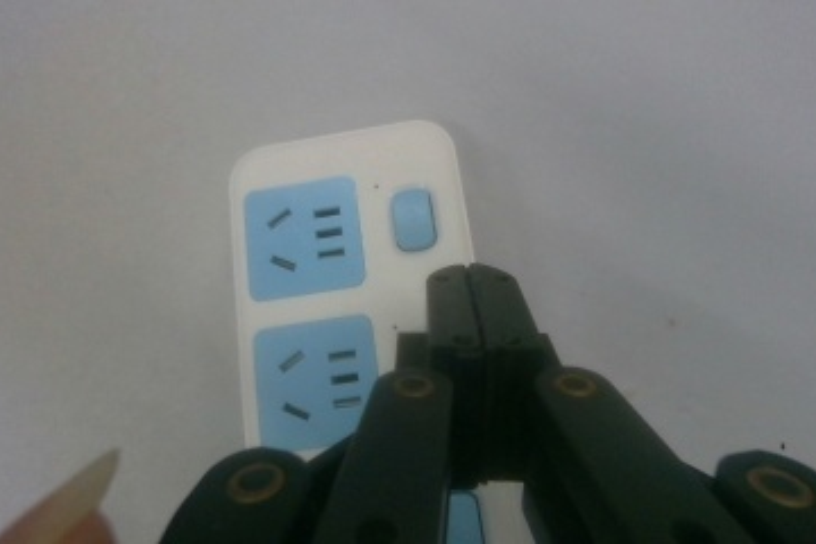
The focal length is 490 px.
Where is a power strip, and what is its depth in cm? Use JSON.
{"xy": [347, 211], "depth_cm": 14.3}
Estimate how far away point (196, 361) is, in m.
0.167
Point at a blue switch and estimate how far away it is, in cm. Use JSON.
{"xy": [411, 209], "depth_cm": 14.1}
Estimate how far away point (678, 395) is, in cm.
15.4
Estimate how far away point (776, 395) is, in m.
0.153
